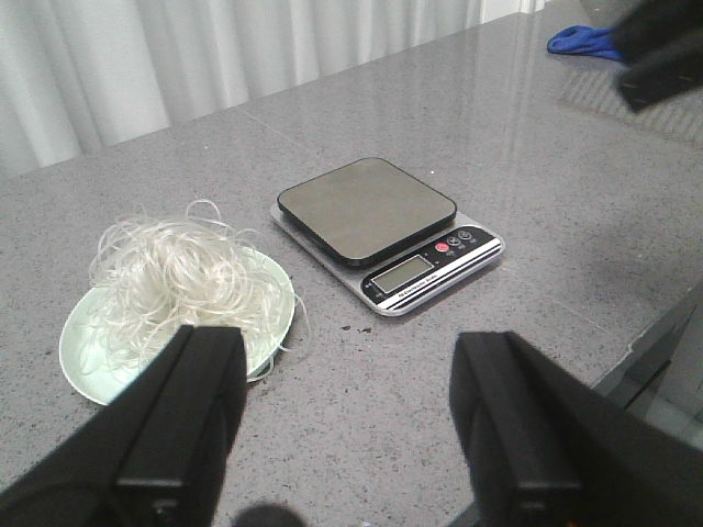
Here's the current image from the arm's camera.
[request] So how far away from us is point <492, 391> in this picture, in cm?
[reply] 9 centimeters
[request] Find the distance between point <263, 284> and point <245, 47>. (in cm)
[reply] 50 centimeters
[request] What's the additional depth of point <245, 47> compared with point <378, 321>, in cm?
[reply] 36 centimeters
[request] From where this photo was taken, how far away is point <590, 258>, in cm?
[reply] 50 centimeters
[request] Where along the depth axis is point <449, 96>, counting from the camera, in cm?
[reply] 81 centimeters
[request] Estimate, in the real 3D scene, the distance from point <449, 96> to point <378, 321>. (in cm)
[reply] 48 centimeters
